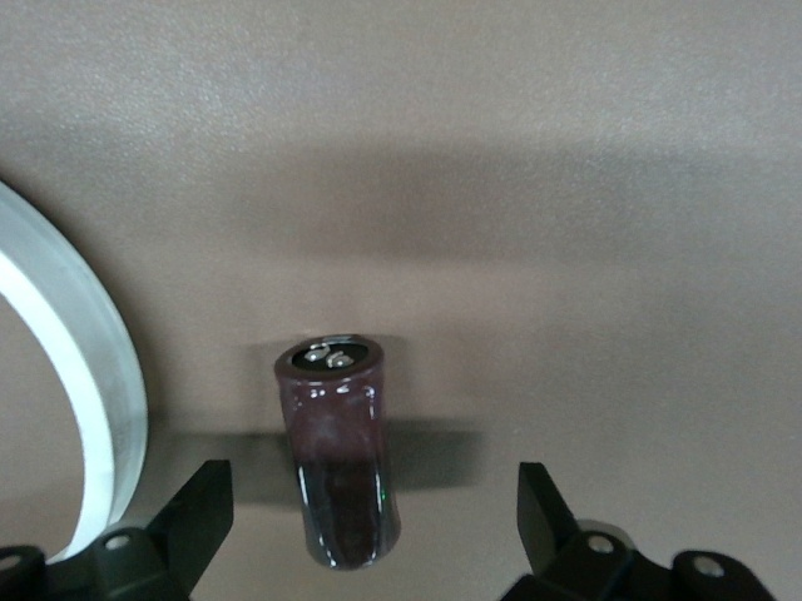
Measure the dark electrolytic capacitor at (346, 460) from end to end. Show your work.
Real span: about 6.7 cm
Opposite edges: (324, 336), (366, 564)
Apparent span = sqrt((366 - 324)^2 + (564 - 336)^2) = 232 px
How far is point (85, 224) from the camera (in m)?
0.132
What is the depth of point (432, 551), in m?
0.176
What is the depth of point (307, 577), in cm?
17.5
